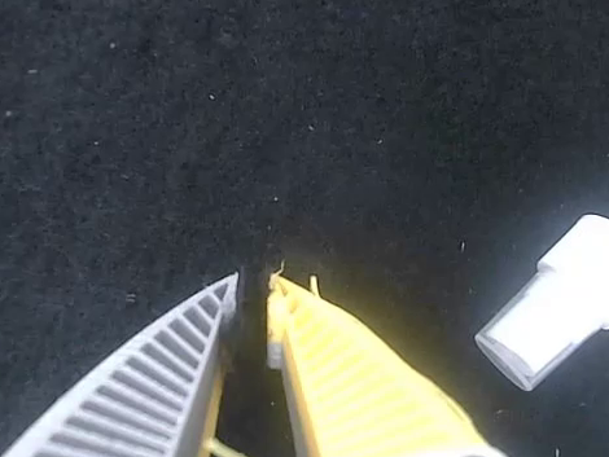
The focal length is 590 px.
<question>Pixel (599,188) farther than pixel (108,294) by?
(1) 0.045 m
(2) 0.096 m
(3) 0.021 m</question>
<answer>3</answer>
<question>What is the depth value of pixel (546,78)?
(1) 0.321 m
(2) 0.068 m
(3) 0.148 m
(4) 0.031 m</question>
<answer>3</answer>
<question>depth of pixel (564,44)
(1) 0.149 m
(2) 0.221 m</question>
<answer>1</answer>
